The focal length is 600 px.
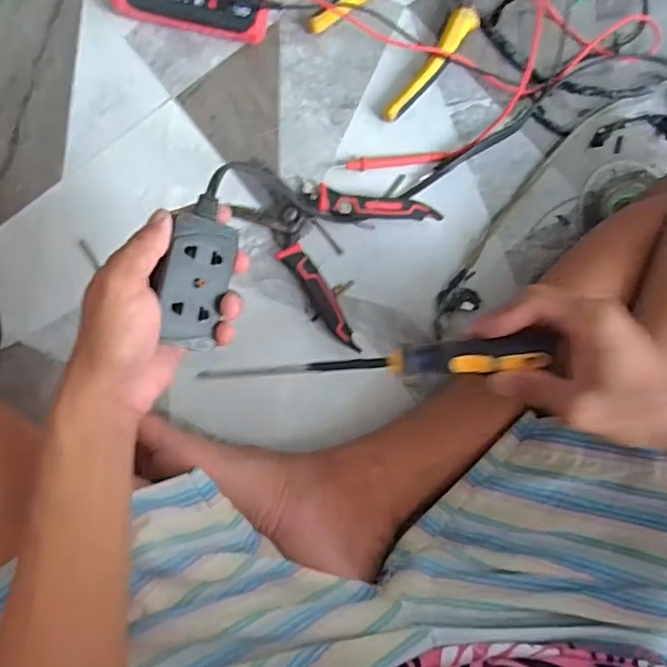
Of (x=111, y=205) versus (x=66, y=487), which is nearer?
(x=66, y=487)

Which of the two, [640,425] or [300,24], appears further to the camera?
[300,24]

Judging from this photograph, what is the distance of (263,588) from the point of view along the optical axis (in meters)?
0.388

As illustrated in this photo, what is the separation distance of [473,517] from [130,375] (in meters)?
0.260

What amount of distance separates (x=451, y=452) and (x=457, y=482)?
0.073ft

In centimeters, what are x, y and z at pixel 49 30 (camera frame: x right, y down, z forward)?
(-22.7, -24.2, 45.3)

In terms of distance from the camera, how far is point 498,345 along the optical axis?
15.64 inches

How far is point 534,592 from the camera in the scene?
0.396m

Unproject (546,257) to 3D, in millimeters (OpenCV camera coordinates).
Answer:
(185, -67, 529)

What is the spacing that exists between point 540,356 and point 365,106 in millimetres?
258

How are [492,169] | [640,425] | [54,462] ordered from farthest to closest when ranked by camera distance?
[492,169] > [640,425] > [54,462]

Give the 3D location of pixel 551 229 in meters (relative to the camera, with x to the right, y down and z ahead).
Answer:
(0.192, -0.093, 0.533)

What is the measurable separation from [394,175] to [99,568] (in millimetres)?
365

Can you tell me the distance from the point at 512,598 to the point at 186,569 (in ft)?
0.677

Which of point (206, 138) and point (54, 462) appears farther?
point (206, 138)

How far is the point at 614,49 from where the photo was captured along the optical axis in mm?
533

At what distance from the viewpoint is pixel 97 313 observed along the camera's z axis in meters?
0.302

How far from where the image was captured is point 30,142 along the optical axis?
1.487 feet

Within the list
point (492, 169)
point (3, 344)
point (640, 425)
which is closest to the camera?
point (640, 425)

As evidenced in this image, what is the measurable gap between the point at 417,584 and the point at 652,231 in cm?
29.6

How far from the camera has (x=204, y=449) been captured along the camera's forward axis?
17.66 inches

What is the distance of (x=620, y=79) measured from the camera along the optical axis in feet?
1.746

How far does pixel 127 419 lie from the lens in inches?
12.82
